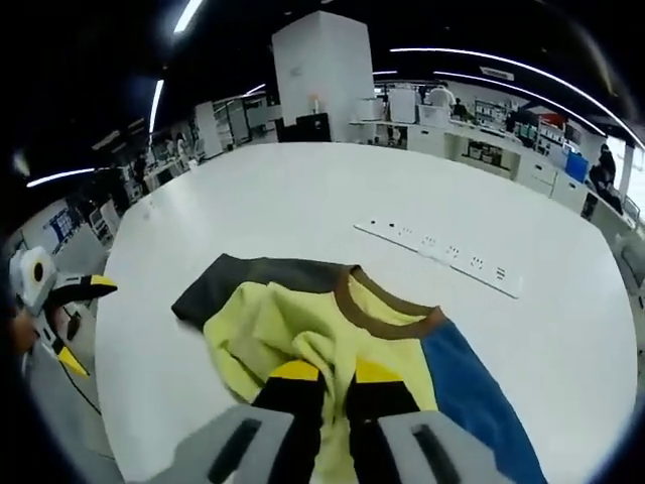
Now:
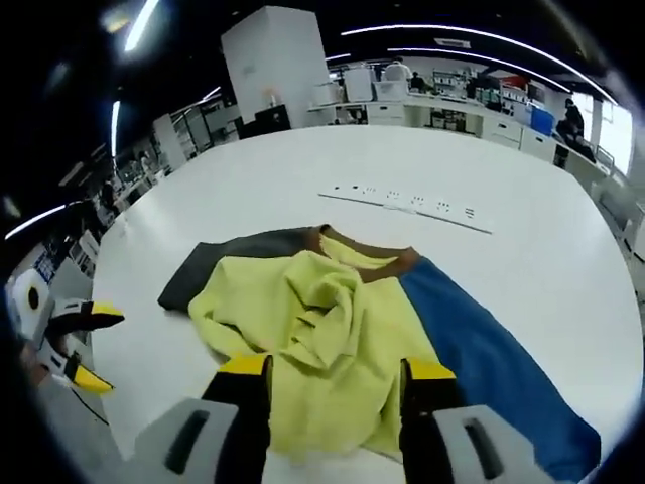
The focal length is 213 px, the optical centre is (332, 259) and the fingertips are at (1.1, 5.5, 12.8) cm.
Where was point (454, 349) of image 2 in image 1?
[458, 417]
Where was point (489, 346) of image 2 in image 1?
[490, 418]
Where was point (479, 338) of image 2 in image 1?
[483, 410]
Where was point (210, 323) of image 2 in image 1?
[223, 354]
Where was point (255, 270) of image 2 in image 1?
[277, 303]
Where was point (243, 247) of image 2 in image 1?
[268, 271]
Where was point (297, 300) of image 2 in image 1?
[316, 348]
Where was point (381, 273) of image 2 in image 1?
[405, 332]
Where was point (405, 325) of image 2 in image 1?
[418, 389]
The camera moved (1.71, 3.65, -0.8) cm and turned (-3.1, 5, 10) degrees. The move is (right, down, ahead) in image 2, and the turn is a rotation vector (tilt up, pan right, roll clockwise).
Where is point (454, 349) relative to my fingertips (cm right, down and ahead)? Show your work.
In image 1: (458, 417)
Lens distortion: too large to triangulate
Depth by eye ≈ 15.0 cm
Right of the camera ≈ 10.5 cm
Down from the camera ≈ 7.8 cm
From the fingertips = (right, down, depth) - fingertips = (10.5, 7.8, 15.0) - (1.1, 5.5, 12.8) = (9.4, 2.3, 2.2) cm
Between the fingers? no
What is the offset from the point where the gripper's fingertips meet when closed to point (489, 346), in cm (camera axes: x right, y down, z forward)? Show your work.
In image 1: (490, 418)
Lens distortion: too large to triangulate
Depth by eye ≈ 14.1 cm
Right of the camera ≈ 14.1 cm
Down from the camera ≈ 7.8 cm
From the fingertips = (right, down, depth) - fingertips = (14.1, 7.8, 14.1) - (1.1, 5.5, 12.8) = (13.0, 2.3, 1.3) cm
Between the fingers? no
